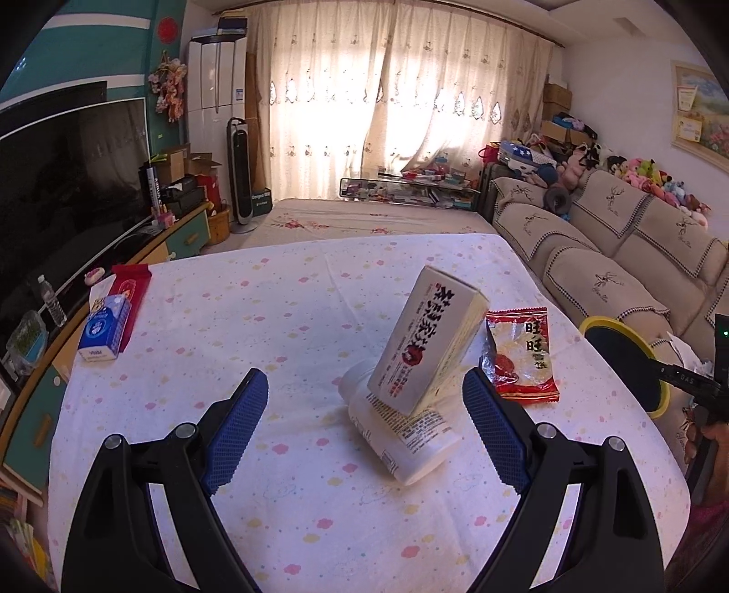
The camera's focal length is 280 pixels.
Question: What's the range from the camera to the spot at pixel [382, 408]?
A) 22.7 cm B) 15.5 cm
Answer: B)

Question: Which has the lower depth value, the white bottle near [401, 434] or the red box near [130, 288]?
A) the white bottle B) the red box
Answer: A)

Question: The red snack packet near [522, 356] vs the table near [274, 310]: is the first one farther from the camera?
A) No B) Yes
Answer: A)

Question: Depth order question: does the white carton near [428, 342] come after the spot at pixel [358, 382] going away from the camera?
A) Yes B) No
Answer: B)

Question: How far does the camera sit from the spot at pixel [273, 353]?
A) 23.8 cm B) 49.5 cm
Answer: A)

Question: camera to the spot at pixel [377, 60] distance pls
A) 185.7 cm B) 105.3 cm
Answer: A)

